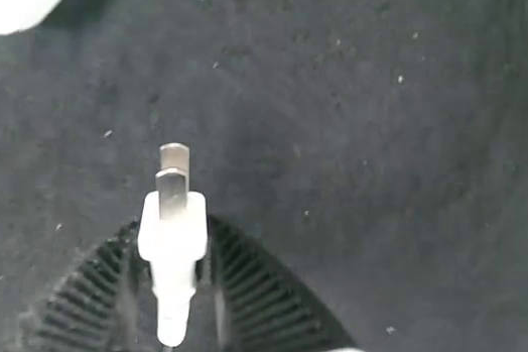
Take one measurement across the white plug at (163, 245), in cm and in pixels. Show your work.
Physical span: about 1.7 cm
Opposite edges: (138, 245), (207, 245)
Span in pixels = 207 - 138 = 69 px
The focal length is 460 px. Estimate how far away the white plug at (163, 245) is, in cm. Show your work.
Depth = focal length * physical span / span in pixels = 460 * 1.7 / 69 = 11.3 cm
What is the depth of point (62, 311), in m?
0.092
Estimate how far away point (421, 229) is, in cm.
15.0
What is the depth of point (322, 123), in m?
0.134
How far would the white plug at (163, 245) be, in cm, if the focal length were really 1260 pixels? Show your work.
Depth = focal length * physical span / span in pixels = 1260 * 1.7 / 69 = 31.0 cm
